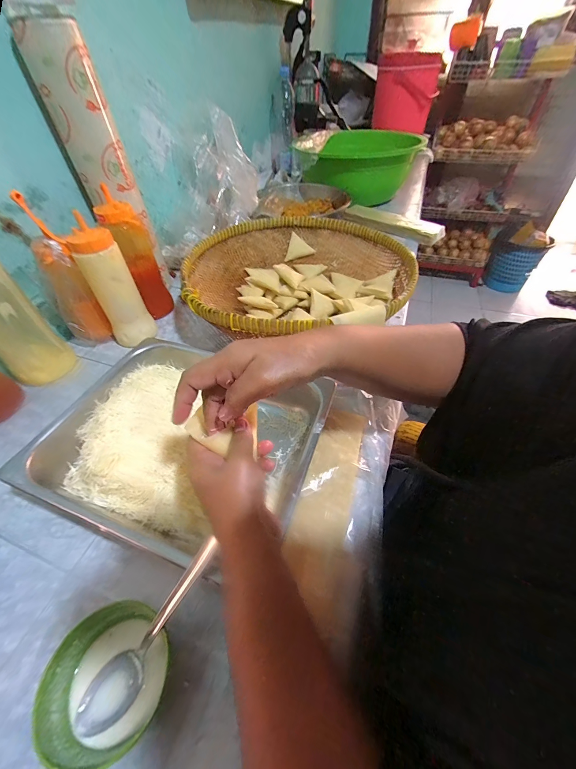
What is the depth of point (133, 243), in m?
0.542
